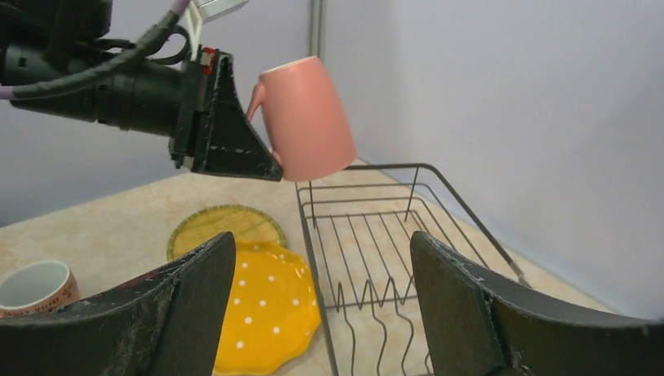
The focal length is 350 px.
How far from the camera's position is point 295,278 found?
0.503 metres

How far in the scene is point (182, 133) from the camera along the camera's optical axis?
0.882ft

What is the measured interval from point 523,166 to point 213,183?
591 millimetres

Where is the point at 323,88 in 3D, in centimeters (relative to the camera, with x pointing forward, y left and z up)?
(31.9, 0.7, 9.0)

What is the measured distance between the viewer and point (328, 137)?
1.064 feet

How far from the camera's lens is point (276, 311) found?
0.460 meters

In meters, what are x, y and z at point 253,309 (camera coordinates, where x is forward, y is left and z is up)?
(0.457, 0.103, -0.159)

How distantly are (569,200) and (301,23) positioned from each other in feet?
2.221

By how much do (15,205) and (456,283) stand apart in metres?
0.809

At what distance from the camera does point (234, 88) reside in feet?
0.934

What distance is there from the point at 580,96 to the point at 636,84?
0.064 meters

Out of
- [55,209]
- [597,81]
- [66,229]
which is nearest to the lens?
[597,81]

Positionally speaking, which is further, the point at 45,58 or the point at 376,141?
the point at 376,141

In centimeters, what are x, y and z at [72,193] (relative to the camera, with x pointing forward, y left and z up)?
(68.3, 51.0, -1.1)

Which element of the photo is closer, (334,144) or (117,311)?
(117,311)

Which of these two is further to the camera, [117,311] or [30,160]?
[30,160]

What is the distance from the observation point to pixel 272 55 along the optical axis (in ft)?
2.726

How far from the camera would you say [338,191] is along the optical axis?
2.422 feet

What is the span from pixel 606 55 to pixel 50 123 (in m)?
0.880

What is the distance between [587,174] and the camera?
52.9cm

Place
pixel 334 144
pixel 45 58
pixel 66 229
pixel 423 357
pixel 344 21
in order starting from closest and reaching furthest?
pixel 45 58 < pixel 334 144 < pixel 423 357 < pixel 66 229 < pixel 344 21

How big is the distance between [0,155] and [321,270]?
57.3cm

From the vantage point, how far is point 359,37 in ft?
2.570
